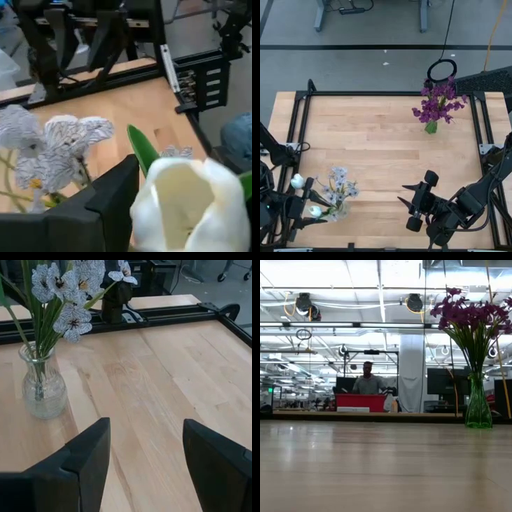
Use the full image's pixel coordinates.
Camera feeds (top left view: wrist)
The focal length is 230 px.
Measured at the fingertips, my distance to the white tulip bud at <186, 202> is 1.5 inches.
